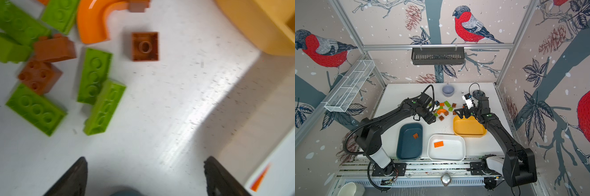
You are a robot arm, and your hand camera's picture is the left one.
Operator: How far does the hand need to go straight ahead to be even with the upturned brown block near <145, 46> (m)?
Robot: 0.115m
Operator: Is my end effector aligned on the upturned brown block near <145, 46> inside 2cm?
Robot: no
